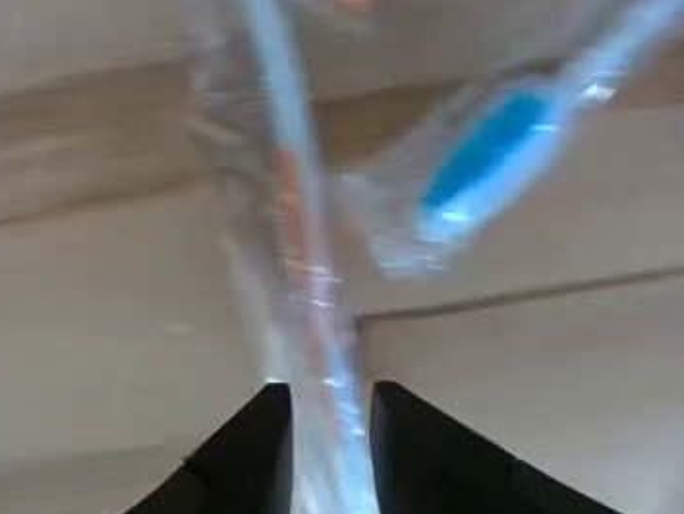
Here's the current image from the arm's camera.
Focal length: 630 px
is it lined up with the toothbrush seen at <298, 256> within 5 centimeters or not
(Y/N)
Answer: Y
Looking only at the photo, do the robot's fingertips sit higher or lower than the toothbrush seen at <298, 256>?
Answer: lower
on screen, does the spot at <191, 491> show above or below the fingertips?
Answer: below
